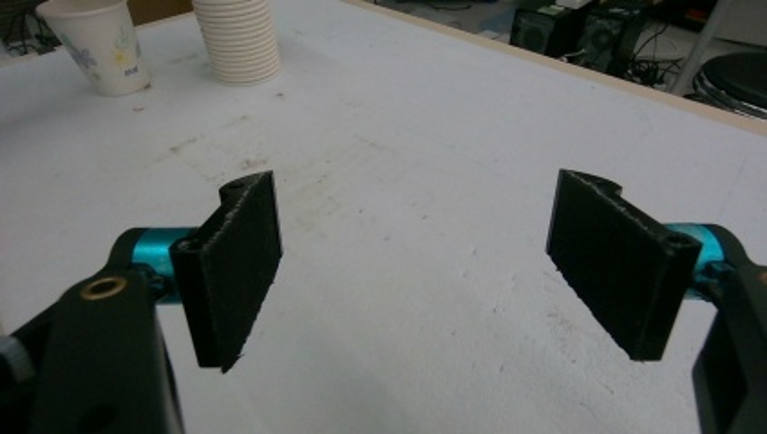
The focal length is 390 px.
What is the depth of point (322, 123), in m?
0.36
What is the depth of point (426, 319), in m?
0.21
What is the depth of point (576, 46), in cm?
155.8
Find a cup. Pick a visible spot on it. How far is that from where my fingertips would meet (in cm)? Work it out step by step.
Where the fingertips would meet: at (414, 239), depth ≈ 11.2 cm
Cup: at (91, 24), depth ≈ 35.4 cm
Forward = object depth - fingertip depth = 35.4 - 11.2 = 24.2 cm
Right of the fingertips ≈ -27.4 cm
Down from the fingertips ≈ -18.1 cm
Total distance = sqrt(forward^2 + right^2 + down^2) = sqrt(24.2^2 + (-27.4)^2 + (-18.1)^2) = 40.8 cm
